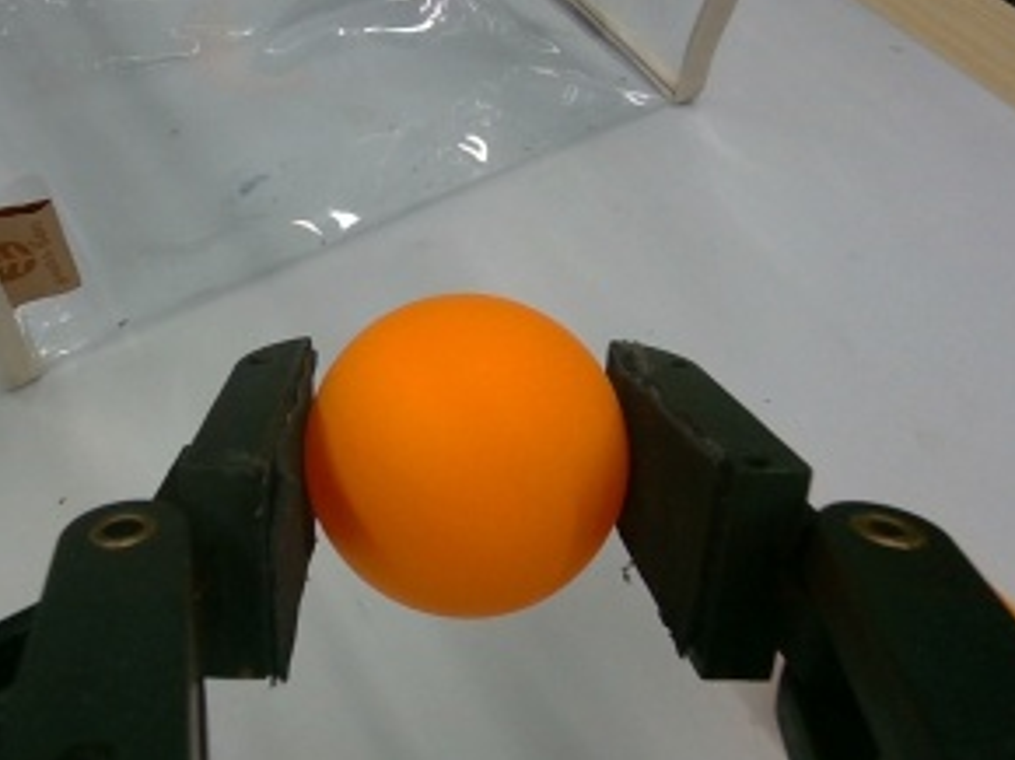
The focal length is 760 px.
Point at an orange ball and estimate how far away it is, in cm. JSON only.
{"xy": [463, 422], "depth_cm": 7.1}
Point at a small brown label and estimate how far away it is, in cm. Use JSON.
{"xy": [19, 232], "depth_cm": 17.1}
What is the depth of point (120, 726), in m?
0.05
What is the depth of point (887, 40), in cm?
30.0
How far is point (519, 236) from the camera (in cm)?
24.0
